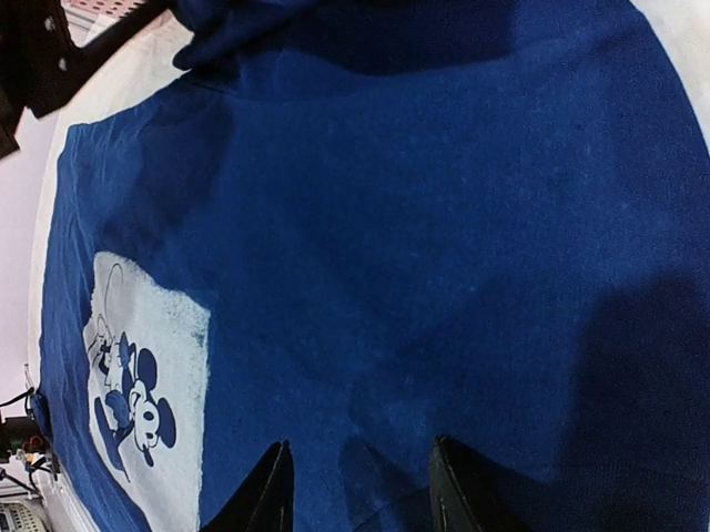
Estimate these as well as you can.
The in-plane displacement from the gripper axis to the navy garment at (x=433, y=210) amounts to 2.0 cm right and 5.8 cm up.
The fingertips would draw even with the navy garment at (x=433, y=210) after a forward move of 3.7 cm.
